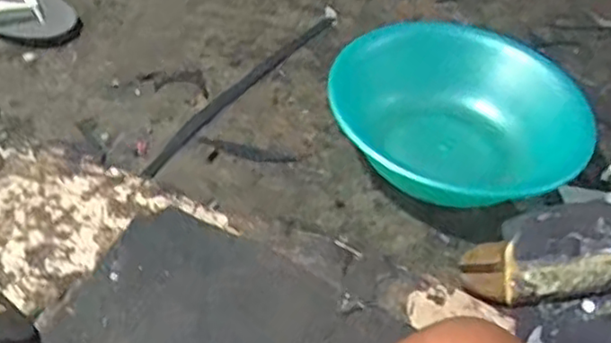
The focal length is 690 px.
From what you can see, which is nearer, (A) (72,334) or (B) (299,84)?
(A) (72,334)

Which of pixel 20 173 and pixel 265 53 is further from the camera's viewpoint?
pixel 265 53

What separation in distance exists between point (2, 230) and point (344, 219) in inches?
15.18

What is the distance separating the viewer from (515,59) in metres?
0.907

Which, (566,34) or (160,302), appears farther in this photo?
(566,34)

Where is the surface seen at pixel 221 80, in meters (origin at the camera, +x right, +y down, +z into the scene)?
(-0.113, -0.122, 0.926)

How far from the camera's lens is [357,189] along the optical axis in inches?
33.51

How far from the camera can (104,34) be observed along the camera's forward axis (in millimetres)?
974

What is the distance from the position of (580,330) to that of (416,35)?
1.294 ft

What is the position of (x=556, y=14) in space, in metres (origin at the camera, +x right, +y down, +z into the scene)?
(0.444, -0.278, 1.243)

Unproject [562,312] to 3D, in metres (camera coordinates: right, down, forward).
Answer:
(0.262, 0.144, 0.716)

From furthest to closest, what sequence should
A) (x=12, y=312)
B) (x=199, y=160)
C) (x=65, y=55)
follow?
(x=65, y=55)
(x=199, y=160)
(x=12, y=312)

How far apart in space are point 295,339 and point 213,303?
91 mm

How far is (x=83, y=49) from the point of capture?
3.157 feet

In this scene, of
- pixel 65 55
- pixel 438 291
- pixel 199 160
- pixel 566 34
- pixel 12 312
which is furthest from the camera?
pixel 566 34

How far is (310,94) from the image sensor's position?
931 millimetres

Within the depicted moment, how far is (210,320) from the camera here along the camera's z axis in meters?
0.693

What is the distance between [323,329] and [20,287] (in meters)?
0.313

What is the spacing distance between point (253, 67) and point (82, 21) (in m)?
0.281

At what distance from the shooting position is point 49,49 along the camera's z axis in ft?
3.154

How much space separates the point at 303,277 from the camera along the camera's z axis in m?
0.720

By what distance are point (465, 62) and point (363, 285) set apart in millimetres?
362

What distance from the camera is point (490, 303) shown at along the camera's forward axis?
2.420ft
